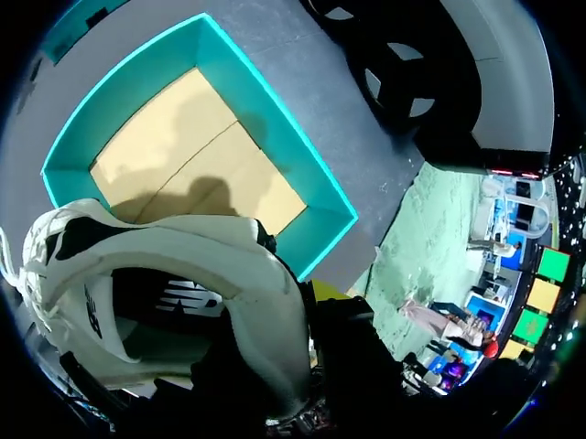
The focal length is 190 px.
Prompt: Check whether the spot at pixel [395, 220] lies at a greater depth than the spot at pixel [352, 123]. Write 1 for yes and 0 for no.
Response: 1

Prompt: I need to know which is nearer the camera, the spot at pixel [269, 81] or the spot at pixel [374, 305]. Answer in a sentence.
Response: Depth-wise, of the spot at pixel [269, 81] and the spot at pixel [374, 305], the nearer is the spot at pixel [269, 81].

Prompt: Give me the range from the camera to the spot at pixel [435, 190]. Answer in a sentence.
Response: The spot at pixel [435, 190] lies at roughly 201 cm from the camera.

